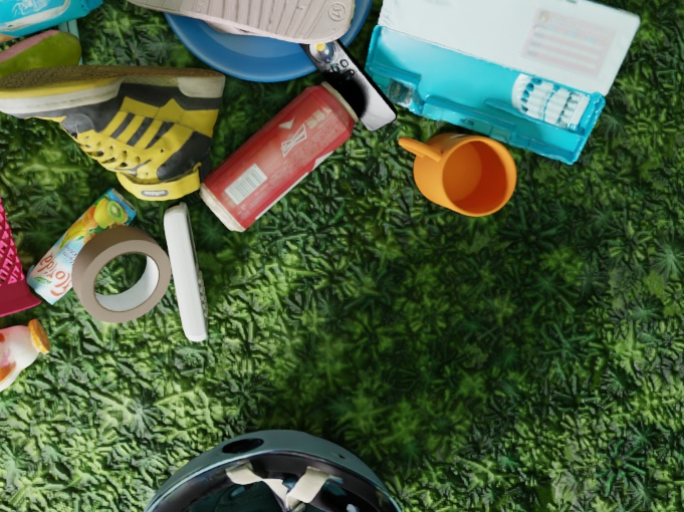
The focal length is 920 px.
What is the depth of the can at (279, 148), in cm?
92.5
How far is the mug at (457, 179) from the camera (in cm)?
93.1
